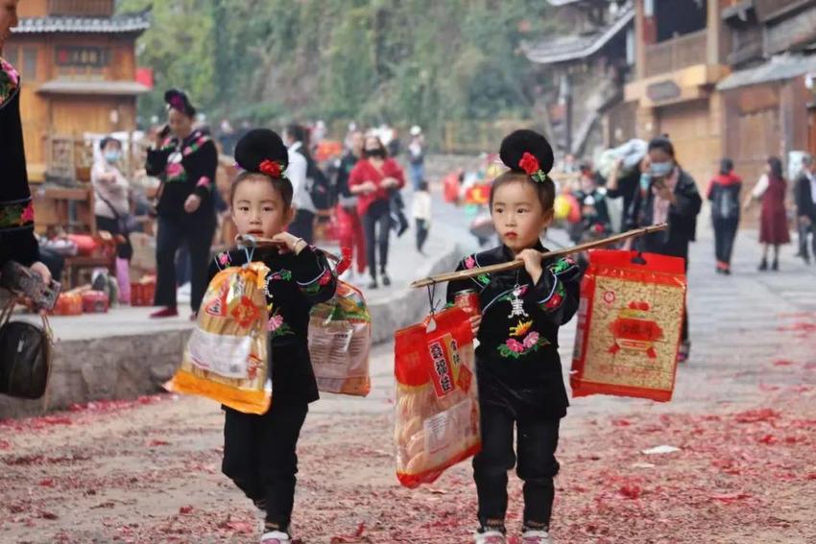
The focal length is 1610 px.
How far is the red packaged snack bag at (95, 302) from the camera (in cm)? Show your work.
Edge pixels: (82, 301), (109, 301)
Real size ≈ 23.4 cm
Size in the image = 109 - 82 = 27 px
Depth = focal length × real size / size in the image = 1610 × 23.4 / 27 = 1395.3 cm
